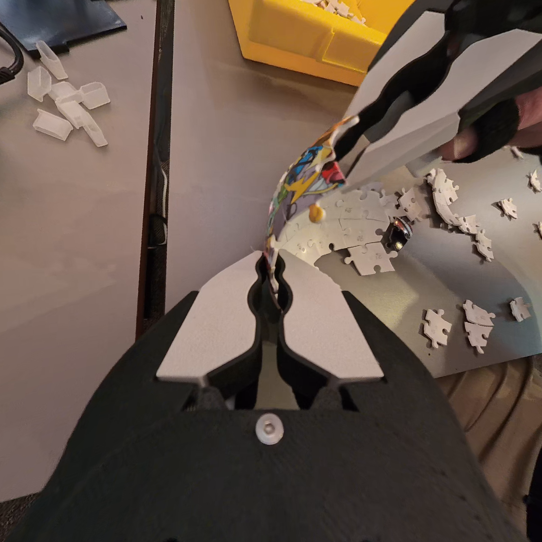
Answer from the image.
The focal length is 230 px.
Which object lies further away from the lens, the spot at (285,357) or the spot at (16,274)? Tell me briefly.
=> The spot at (16,274).
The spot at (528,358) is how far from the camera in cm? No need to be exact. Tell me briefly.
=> I'd estimate 32 cm.
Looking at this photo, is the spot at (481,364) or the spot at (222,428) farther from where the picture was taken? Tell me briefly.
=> Looks like the spot at (481,364).
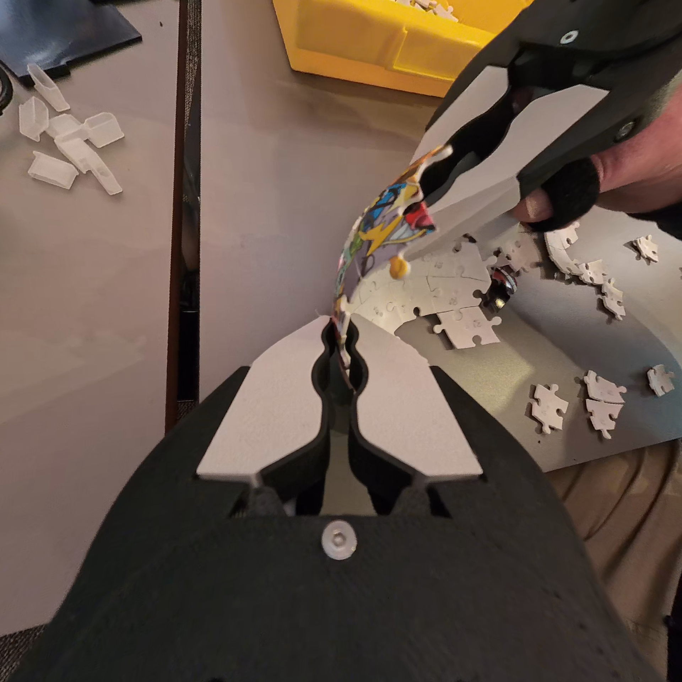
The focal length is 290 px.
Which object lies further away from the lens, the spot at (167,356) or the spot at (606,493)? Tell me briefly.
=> The spot at (606,493).
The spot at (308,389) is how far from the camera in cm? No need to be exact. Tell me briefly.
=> I'd estimate 8 cm.
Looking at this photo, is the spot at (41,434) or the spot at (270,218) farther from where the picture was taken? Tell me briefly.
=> Looks like the spot at (270,218).
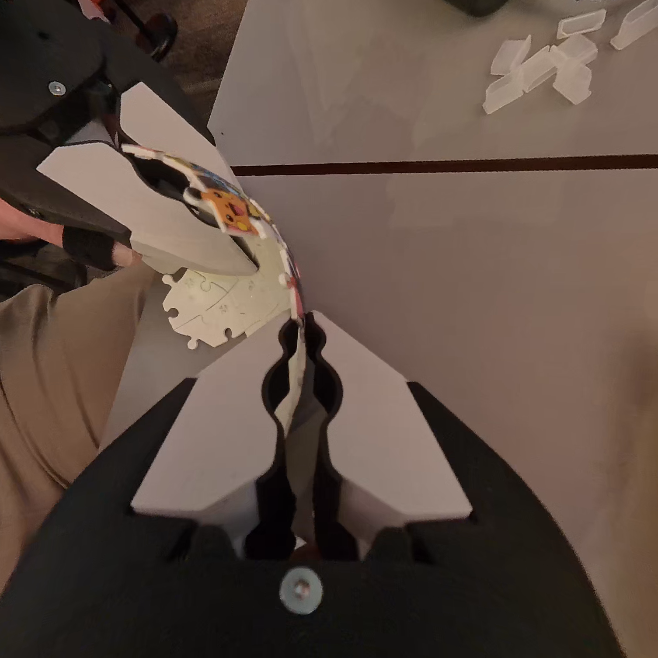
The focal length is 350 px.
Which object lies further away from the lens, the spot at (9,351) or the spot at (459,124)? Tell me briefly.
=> The spot at (9,351).
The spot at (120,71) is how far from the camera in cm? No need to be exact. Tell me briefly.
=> I'd estimate 16 cm.
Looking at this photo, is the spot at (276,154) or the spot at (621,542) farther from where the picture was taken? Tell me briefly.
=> Looks like the spot at (276,154).
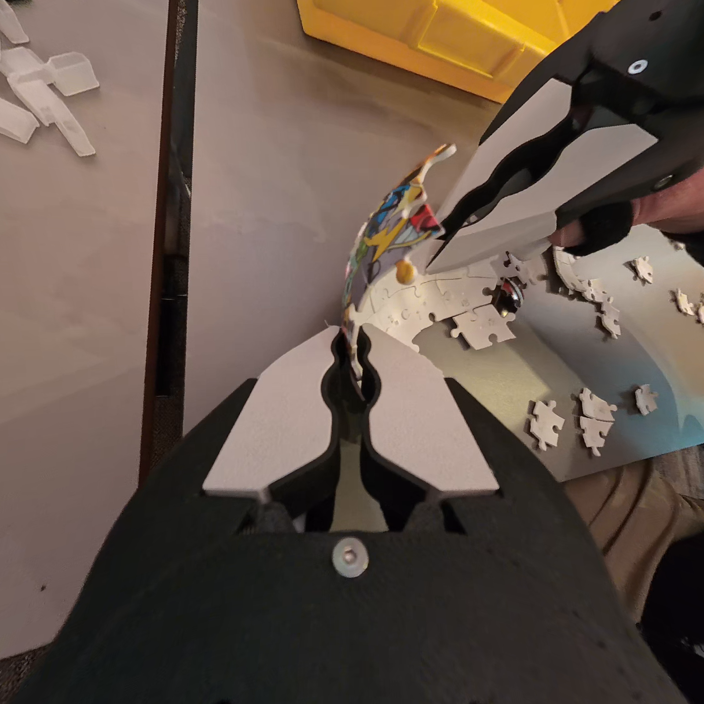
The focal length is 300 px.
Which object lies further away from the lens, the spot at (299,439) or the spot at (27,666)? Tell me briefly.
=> The spot at (27,666).
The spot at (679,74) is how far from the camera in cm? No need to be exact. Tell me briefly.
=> I'd estimate 12 cm.
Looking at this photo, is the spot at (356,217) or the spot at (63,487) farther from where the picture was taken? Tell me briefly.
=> Looks like the spot at (356,217).
